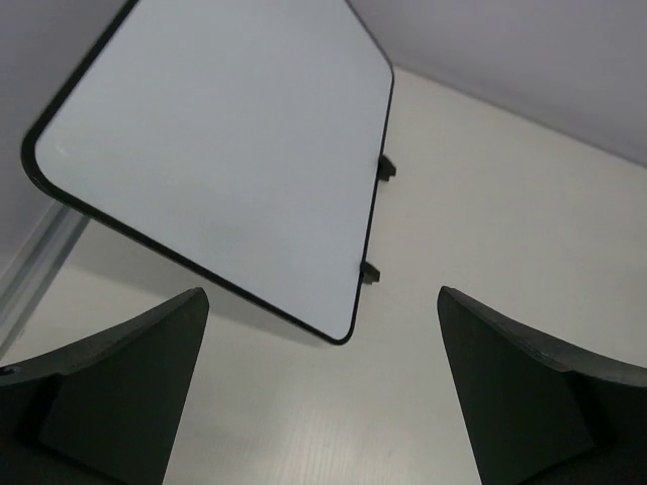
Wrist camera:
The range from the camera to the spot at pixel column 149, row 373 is 10.2 centimeters.
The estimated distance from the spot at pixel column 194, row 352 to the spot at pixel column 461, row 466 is 35.4 centimeters.
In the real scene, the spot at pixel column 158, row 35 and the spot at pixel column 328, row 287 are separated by 24.6 centimeters, point to point.
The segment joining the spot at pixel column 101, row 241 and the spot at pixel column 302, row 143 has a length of 22.4 centimeters.
